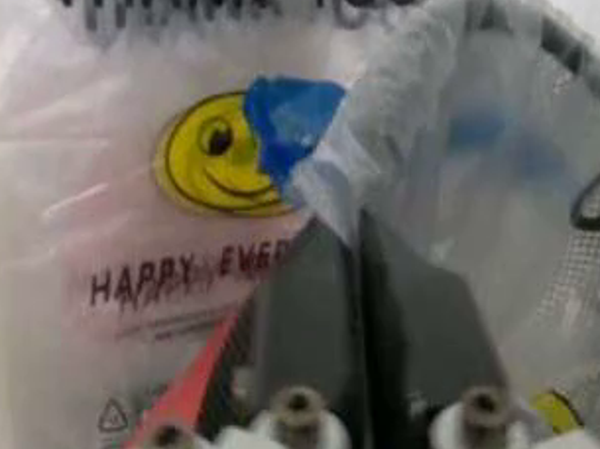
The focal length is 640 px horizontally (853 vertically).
Input: Depth to the point at (164, 323), please. Answer in a sentence.
Output: The point at (164, 323) is at a depth of 412 millimetres.
Input: Depth to the point at (551, 282), please. Answer in a sentence.
Output: The point at (551, 282) is at a depth of 284 millimetres.
Input: Depth to the point at (579, 134), please. Answer in a sentence.
Output: The point at (579, 134) is at a depth of 260 millimetres.
Input: Depth to the point at (48, 182), please. Answer in a sentence.
Output: The point at (48, 182) is at a depth of 363 millimetres.
Input: Depth to the point at (237, 237), please. Answer in a sentence.
Output: The point at (237, 237) is at a depth of 429 millimetres.
Input: Depth to the point at (79, 207), please. Answer in a sentence.
Output: The point at (79, 207) is at a depth of 374 millimetres.
Input: Roughly how far is the point at (48, 182) from the point at (79, 207) in the actual scene? Answer in a sentence.
Output: Measured point to point, the point at (48, 182) and the point at (79, 207) are 21 millimetres apart.
